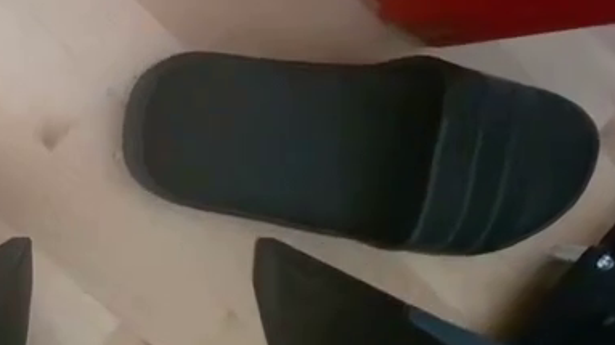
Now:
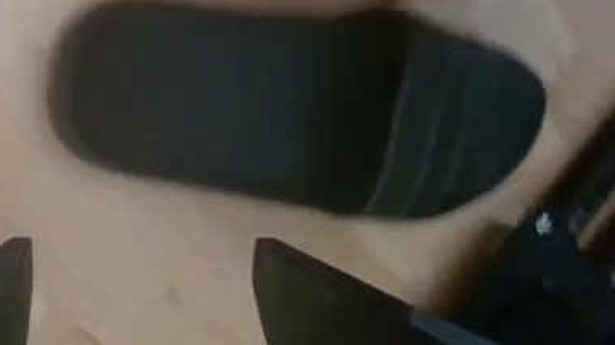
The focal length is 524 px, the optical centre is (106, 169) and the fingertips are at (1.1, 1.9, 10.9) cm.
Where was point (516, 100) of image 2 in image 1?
[562, 134]
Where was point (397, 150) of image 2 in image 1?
[439, 186]
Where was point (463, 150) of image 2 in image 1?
[509, 186]
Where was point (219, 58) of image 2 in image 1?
[271, 103]
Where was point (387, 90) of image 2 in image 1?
[429, 130]
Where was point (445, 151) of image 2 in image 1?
[489, 187]
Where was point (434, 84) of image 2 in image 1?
[474, 123]
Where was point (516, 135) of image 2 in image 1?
[567, 170]
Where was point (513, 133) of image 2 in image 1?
[563, 168]
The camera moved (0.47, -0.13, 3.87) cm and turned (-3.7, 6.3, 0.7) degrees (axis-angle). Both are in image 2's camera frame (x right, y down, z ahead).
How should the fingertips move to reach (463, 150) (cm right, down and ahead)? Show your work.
Match in image 1: (509, 186)
Lens distortion: small
With the camera's turn undone = (509, 186) rotated by (3.7, -6.3, -0.7) degrees = (424, 148)
Disparity in x = 424 − 463 = -39 px
Pixels from centre = 424 − 106 = 318 px
Depth = (focal length × move right − pixels from centre × move ahead) ÷ disparity = (524 × 0.47 − 318 × 3.87) ÷ (-39) = (246.28 − 1230.66) ÷ (-39) = -984.38 ÷ (-39) = 25.2 cm
Right of the camera ≈ 17.4 cm
Down from the camera ≈ -0.9 cm
Offset = (right, down, depth) − fingertips = (17.4, -0.9, 25.2) − (1.1, 1.9, 10.9) = (16.3, -2.8, 14.3) cm
Between the fingers? no
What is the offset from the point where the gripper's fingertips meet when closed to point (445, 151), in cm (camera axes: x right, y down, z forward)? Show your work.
Match in image 1: (489, 187)
Lens distortion: small
With the camera's turn undone = (489, 187) rotated by (3.7, -6.3, -0.7) degrees = (407, 149)
Disparity in x = 407 − 445 = -38 px
Pixels from centre = 407 − 106 = 301 px
Depth = (focal length × move right − pixels from centre × move ahead) ÷ disparity = (524 × 0.47 − 301 × 3.87) ÷ (-38) = (246.28 − 1164.87) ÷ (-38) = -918.59 ÷ (-38) = 24.2 cm
Right of the camera ≈ 15.9 cm
Down from the camera ≈ -0.8 cm
Offset = (right, down, depth) − fingertips = (15.9, -0.8, 24.2) − (1.1, 1.9, 10.9) = (14.8, -2.7, 13.3) cm
Between the fingers? no
